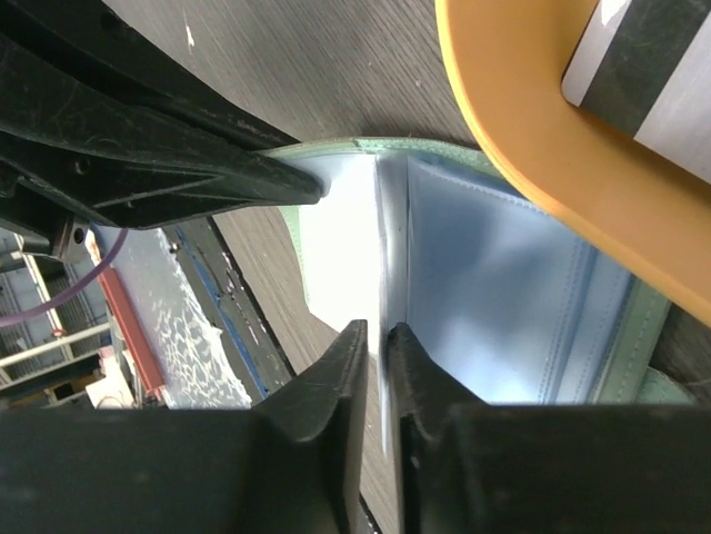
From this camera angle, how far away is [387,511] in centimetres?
26.8

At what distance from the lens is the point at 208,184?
0.588 ft

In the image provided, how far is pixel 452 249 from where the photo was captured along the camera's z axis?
0.487 feet

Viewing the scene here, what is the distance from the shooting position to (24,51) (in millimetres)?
123

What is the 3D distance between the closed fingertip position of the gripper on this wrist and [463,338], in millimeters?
30

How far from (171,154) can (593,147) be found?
0.119 metres

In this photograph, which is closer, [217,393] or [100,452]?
[100,452]

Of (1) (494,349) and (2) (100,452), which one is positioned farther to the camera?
(1) (494,349)

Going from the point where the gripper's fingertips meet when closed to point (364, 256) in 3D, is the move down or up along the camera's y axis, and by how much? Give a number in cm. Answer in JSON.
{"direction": "up", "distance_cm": 2.4}

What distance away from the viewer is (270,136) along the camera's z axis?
0.556 ft

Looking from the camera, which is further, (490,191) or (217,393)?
(217,393)

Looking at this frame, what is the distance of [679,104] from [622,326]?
0.056 metres

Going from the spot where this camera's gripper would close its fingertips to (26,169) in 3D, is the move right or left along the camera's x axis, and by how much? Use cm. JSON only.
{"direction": "left", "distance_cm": 10.0}

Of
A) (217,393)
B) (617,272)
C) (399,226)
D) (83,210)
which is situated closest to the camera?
(617,272)

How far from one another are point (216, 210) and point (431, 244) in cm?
8.8

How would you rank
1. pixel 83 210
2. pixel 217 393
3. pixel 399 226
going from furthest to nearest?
pixel 217 393, pixel 83 210, pixel 399 226

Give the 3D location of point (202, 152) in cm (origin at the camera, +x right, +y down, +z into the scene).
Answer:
(-4.8, -3.6, 15.6)

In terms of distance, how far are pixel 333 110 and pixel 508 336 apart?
0.359ft

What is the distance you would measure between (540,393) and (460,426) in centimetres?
11.4

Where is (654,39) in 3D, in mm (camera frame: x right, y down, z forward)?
(51, -39, 78)

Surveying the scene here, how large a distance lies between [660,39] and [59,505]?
0.100 m

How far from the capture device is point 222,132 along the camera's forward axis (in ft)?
0.532

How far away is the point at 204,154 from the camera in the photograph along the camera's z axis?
0.156 meters

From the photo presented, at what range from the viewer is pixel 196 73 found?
287 mm

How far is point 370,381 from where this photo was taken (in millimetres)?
233

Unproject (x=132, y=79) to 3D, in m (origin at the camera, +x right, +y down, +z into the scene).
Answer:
(-0.064, -0.054, 0.143)

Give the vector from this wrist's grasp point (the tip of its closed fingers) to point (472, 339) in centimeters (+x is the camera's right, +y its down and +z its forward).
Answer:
(3.1, 0.4, 0.4)
